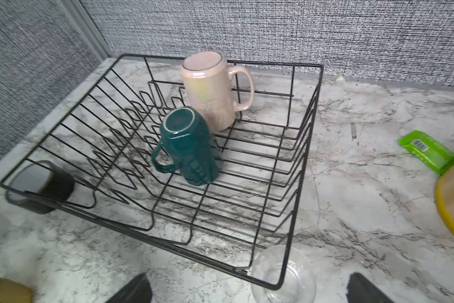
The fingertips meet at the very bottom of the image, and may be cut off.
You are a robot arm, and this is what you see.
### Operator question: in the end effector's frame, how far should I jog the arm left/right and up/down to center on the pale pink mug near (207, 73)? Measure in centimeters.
Left: 7.3cm, up: 7.8cm

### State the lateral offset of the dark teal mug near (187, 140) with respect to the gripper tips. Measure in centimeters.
Left: 9.1cm

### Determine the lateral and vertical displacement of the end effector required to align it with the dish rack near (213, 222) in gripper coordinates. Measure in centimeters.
Left: 6.6cm, down: 14.4cm

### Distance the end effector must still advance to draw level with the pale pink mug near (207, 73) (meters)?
0.309m

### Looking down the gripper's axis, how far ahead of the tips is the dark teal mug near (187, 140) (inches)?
8.5in

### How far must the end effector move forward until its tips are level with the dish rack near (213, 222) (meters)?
0.219m

